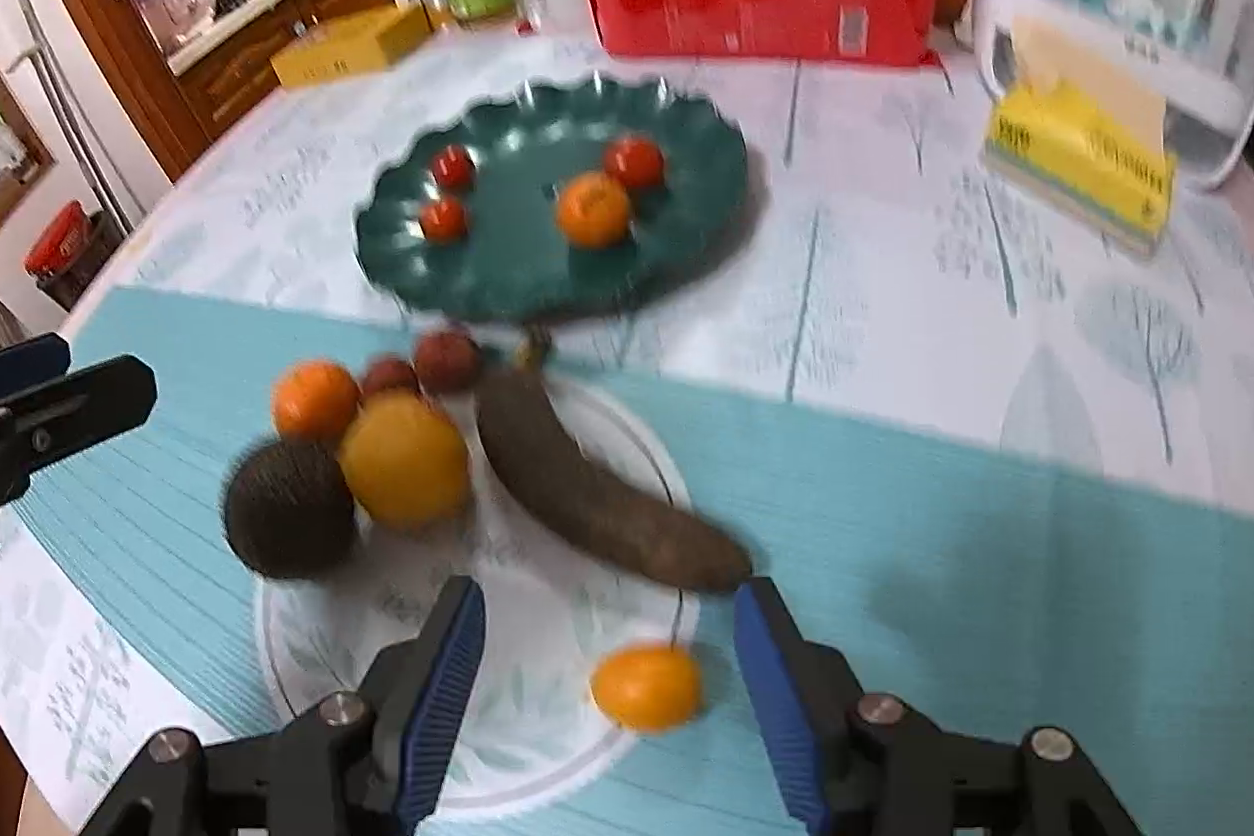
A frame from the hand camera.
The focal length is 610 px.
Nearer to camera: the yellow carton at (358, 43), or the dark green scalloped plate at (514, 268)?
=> Going with the dark green scalloped plate.
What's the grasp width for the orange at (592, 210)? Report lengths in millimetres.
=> Roughly 39 millimetres.
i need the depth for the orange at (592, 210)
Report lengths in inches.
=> Its depth is about 11.7 inches.
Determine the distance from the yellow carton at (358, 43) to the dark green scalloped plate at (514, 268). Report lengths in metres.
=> Roughly 0.446 metres in a straight line.
